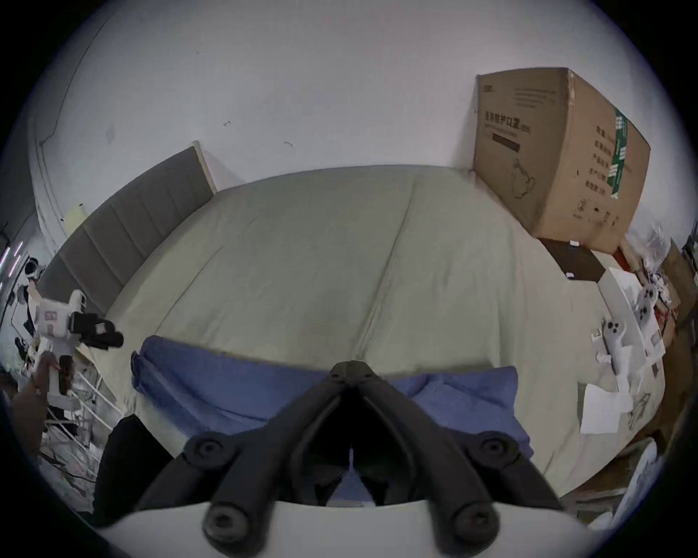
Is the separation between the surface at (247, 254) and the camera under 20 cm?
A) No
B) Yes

A

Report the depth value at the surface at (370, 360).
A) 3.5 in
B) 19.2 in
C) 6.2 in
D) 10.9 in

D

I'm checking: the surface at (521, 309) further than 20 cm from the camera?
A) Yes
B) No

A

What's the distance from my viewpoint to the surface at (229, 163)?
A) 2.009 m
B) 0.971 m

B

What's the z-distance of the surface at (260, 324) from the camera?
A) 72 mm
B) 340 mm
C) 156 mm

B

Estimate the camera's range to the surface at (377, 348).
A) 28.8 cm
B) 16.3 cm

A

